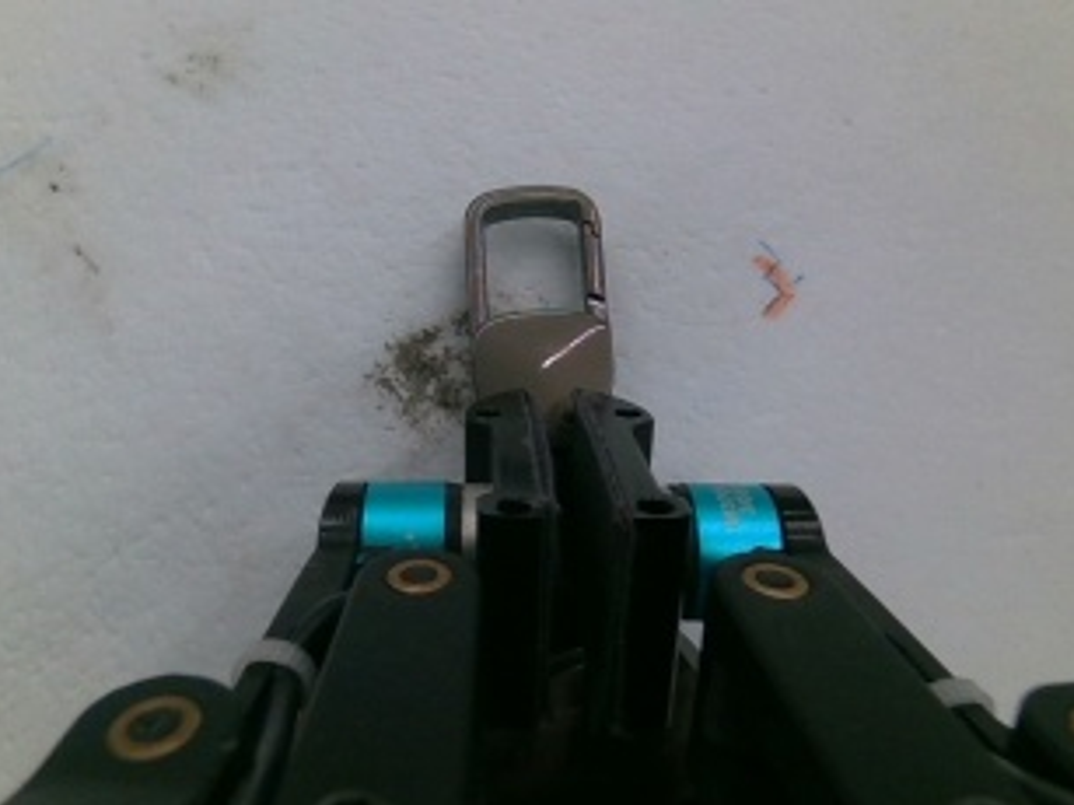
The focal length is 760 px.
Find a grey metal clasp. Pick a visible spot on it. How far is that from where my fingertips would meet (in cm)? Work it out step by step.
Where the fingertips would meet: pixel (544, 470), depth ≈ 11.4 cm
Grey metal clasp: pixel (543, 348), depth ≈ 9.5 cm
Forward = object depth - fingertip depth = 9.5 - 11.4 = -1.9 cm
Right of the fingertips ≈ -0.2 cm
Down from the fingertips ≈ -1.6 cm
Straight-line distance = sqrt(forward^2 + right^2 + down^2) = sqrt((-1.9)^2 + (-0.2)^2 + (-1.6)^2) = 2.5 cm
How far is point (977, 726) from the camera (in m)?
0.060
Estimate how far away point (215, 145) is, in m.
0.131
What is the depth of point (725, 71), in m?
0.135
